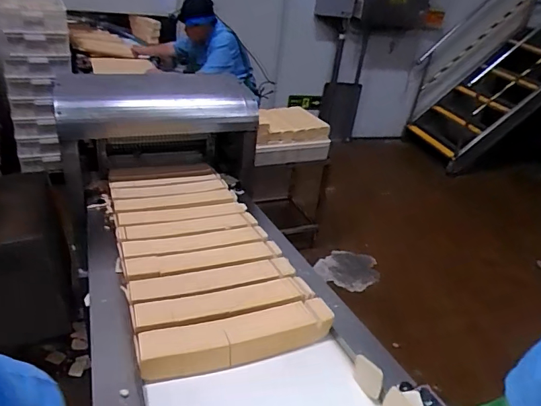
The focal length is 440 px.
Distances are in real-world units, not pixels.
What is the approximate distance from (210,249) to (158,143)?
607 mm

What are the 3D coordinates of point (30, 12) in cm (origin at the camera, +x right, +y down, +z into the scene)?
(-128.8, -102.2, 238.2)

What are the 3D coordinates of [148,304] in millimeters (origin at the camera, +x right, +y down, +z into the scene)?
(-255, 210, 924)

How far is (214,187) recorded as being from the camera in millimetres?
1537

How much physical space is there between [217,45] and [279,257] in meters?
1.890

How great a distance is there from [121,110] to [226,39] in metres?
1.356

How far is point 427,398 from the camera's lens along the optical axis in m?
0.769

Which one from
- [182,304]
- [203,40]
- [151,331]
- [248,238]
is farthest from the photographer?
[203,40]

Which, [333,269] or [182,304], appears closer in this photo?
[182,304]

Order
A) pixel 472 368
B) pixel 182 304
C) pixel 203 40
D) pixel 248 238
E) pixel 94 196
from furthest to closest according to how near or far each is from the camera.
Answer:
pixel 203 40 > pixel 472 368 > pixel 94 196 > pixel 248 238 > pixel 182 304

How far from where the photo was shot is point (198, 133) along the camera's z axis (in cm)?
154.8

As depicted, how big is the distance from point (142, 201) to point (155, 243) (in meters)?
0.279

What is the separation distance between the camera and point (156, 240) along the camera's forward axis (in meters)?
1.157

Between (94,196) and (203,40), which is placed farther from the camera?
(203,40)

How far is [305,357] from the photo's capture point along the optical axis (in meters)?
0.894

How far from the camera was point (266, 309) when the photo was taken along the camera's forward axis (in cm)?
93.3

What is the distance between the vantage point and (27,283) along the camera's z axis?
1.651 m

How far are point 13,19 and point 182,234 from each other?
1.982 m

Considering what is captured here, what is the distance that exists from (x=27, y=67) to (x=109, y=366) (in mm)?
2274

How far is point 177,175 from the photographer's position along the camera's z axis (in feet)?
5.193

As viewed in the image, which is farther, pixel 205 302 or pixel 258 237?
pixel 258 237

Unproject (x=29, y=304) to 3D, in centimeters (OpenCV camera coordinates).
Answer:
(-94.3, 39.9, 174.0)

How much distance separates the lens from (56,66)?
255.7 cm
